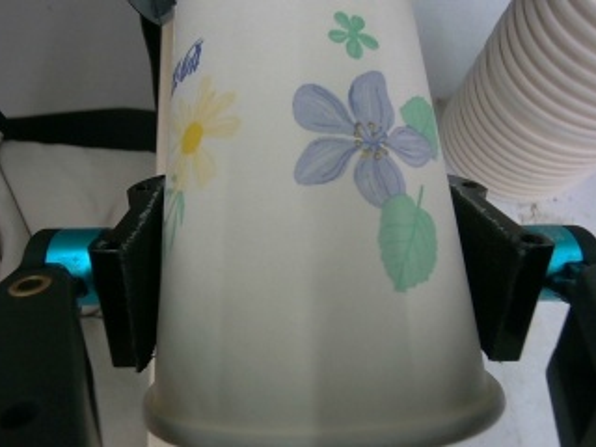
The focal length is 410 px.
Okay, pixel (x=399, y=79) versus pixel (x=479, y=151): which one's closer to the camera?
pixel (x=399, y=79)
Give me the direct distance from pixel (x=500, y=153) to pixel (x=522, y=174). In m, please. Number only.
0.015
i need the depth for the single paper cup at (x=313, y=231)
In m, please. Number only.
0.055
